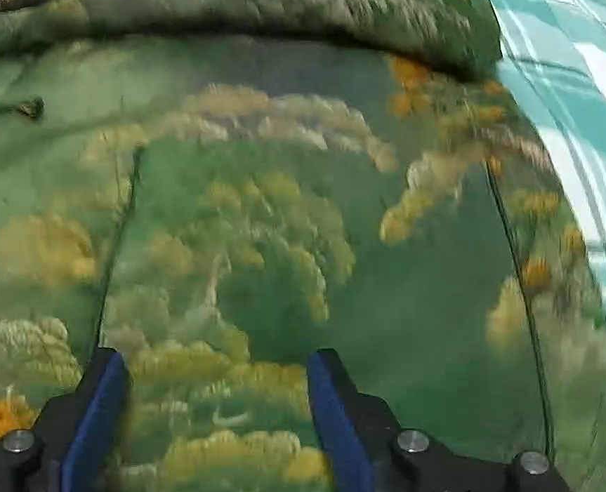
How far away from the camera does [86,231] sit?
0.12 m

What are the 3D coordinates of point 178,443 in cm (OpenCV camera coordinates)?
(-2.8, 4.7, 9.4)

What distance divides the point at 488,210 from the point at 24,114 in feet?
0.63

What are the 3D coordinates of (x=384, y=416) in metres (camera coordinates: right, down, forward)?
(0.019, 0.036, 0.088)

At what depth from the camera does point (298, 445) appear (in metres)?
0.10

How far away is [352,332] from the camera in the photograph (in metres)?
0.12

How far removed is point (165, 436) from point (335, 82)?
15.1 centimetres

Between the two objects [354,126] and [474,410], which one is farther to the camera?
[354,126]

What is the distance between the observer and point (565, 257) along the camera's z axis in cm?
13.8

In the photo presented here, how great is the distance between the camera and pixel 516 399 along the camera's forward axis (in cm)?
11.0

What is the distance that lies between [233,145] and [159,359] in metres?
0.08

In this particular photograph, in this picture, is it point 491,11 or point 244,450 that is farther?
point 491,11

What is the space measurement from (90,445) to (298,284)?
2.71 inches

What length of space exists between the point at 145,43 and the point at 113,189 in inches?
4.07

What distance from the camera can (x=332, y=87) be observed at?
0.18 metres

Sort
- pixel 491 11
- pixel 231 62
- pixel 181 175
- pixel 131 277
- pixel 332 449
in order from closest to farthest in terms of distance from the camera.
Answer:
1. pixel 332 449
2. pixel 131 277
3. pixel 181 175
4. pixel 231 62
5. pixel 491 11

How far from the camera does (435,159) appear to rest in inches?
6.18

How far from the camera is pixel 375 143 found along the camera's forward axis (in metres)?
0.16

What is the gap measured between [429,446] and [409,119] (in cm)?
13.0

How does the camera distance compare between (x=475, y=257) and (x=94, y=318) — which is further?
(x=475, y=257)

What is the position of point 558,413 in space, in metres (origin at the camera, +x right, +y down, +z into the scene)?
(0.081, 0.049, 0.109)

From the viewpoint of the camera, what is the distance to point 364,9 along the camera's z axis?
190 mm

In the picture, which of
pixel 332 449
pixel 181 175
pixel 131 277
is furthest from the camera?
pixel 181 175
